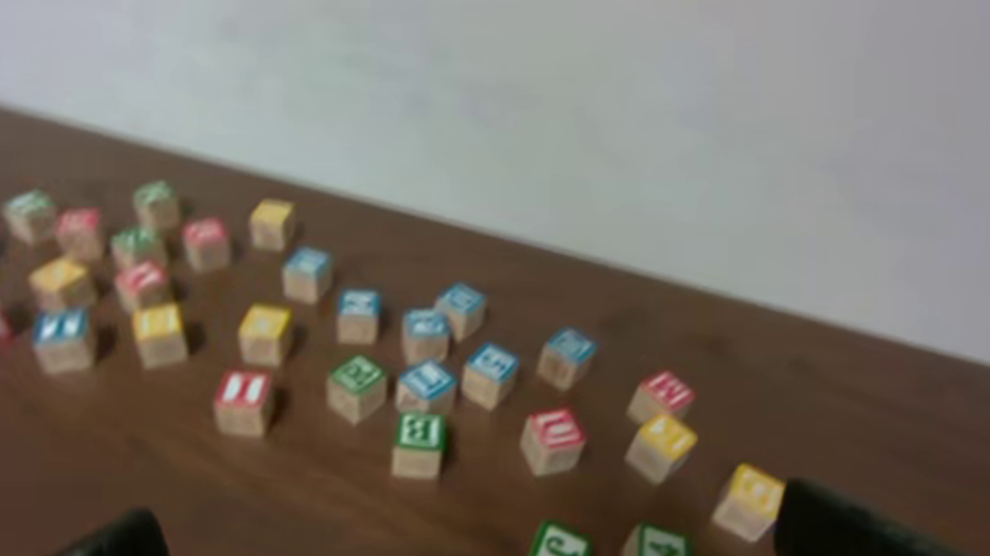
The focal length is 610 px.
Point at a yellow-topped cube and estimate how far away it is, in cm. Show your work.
Position in the image: (665, 441)
Opposite edges: (636, 470), (682, 424)
Apparent size = sqrt((682 - 636)^2 + (470 - 424)^2) = 65 px
Real size ≈ 4.5 cm
Distance = focal length * real size / apparent size = 610 * 4.5 / 65 = 42.2 cm
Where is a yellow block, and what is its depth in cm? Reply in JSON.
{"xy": [159, 320], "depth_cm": 43.6}
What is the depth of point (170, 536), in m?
0.35
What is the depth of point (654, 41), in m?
0.47
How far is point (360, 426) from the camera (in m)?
0.42
